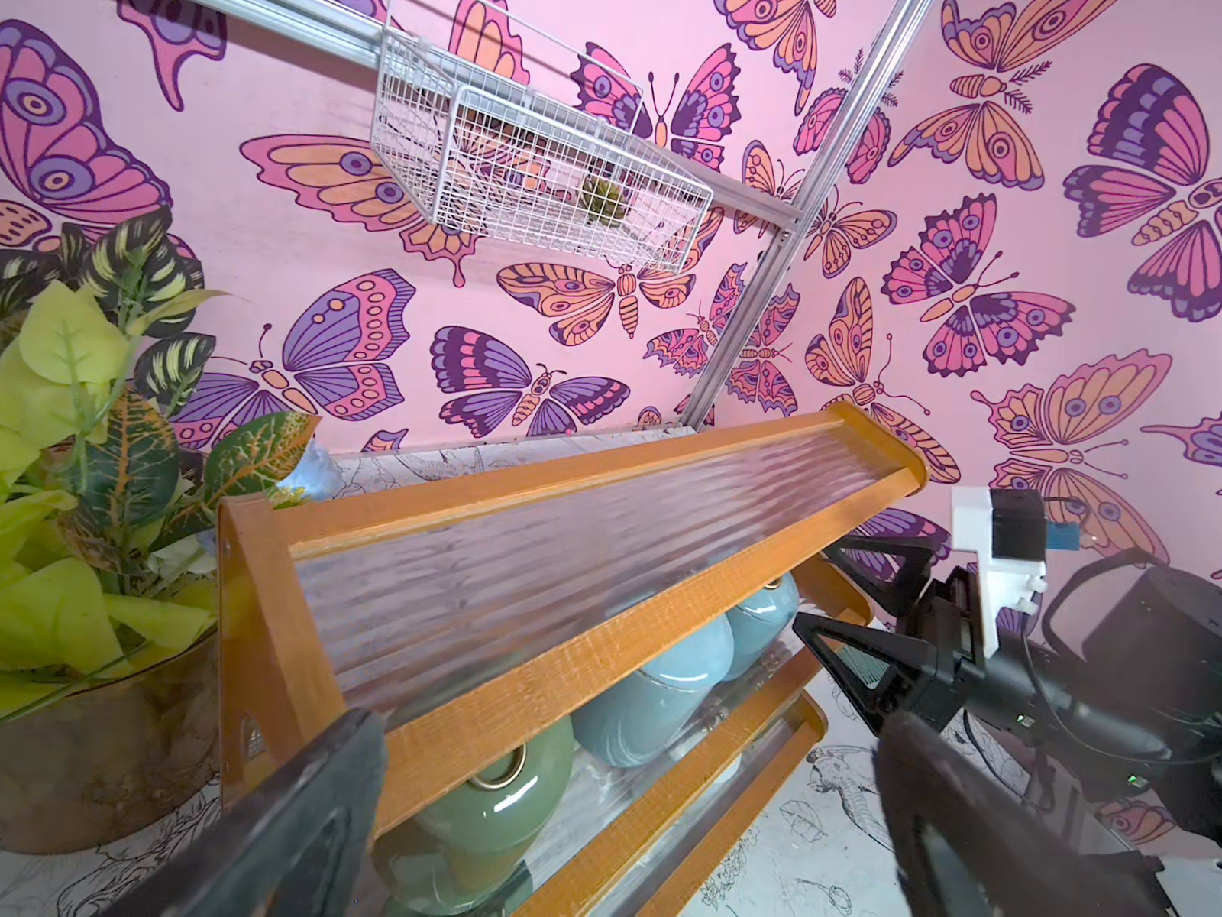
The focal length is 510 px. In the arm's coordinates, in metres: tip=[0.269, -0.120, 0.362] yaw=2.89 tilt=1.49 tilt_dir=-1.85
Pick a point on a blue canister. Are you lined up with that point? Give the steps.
Blue canister: at (630, 720)
Where the gripper would land if it went straight down: (539, 887)
Error right in the image ≈ 0.061 m
Error up in the image ≈ 0.111 m
Image right, in the arm's axes = (cos(yaw), sin(yaw)) = (cos(2.89), sin(2.89)) = (-0.969, 0.249)
Image up, in the arm's axes = (-sin(yaw), cos(yaw)) = (-0.249, -0.969)
Move = error right × image right + error up × image up = 0.061 × (-0.969, 0.249) + 0.111 × (-0.249, -0.969) = (-0.087, -0.092) m
Target = tip + move = (0.269, -0.120) + (-0.087, -0.092) = (0.182, -0.212) m
Length of the move = √((-0.087)² + (-0.092)²) = 0.127 m
Lined up (within 0.02 m)? 0.127 ≥ 0.02, so no
